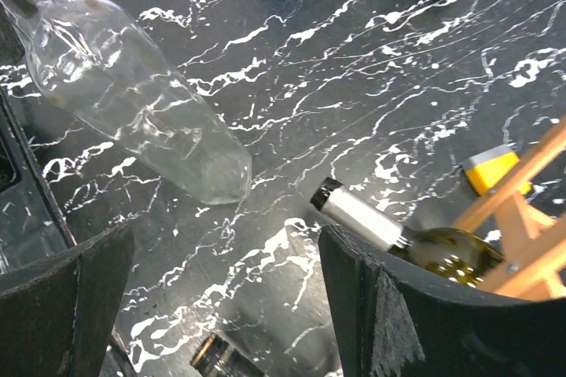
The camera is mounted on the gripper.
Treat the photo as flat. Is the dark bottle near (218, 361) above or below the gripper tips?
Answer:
below
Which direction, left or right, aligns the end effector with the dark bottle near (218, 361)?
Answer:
left
